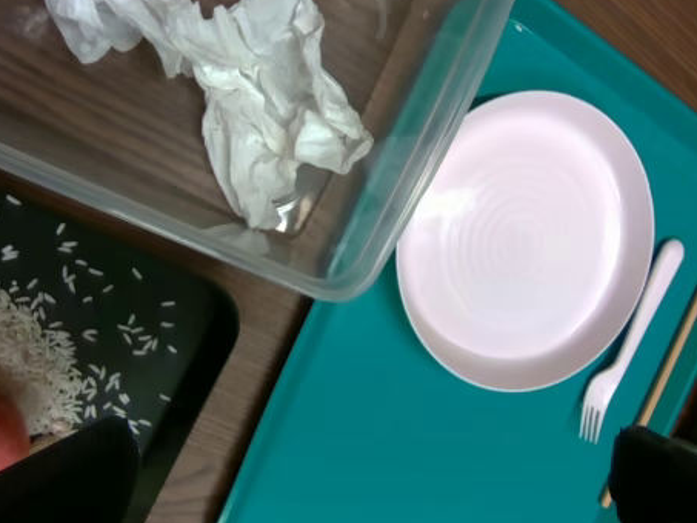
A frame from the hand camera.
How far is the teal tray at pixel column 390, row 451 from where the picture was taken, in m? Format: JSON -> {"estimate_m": 0.32}
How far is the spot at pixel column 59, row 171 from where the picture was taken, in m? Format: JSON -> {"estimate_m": 0.17}
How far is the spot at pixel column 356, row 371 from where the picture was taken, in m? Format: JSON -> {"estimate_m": 0.31}
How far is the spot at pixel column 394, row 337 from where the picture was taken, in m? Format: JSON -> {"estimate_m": 0.31}
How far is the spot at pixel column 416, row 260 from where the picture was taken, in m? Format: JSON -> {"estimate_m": 0.30}
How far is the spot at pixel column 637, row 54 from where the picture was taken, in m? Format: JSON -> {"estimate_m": 0.33}
